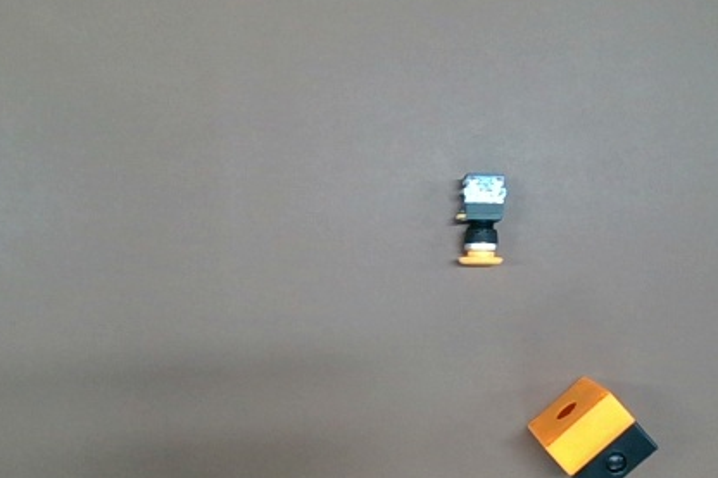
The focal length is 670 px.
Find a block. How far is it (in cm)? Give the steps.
Pixel: (591, 435)
Edges: (557, 397), (626, 475)
Span in the image = √((626 - 557)² + (475 - 397)²) = 104 px
Real span ≈ 9.1 cm
Depth = focal length · real span / span in the image = 670 · 9.1 / 104 = 58.6 cm
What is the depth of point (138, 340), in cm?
62.0
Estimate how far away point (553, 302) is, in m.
0.613
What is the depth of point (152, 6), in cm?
57.8
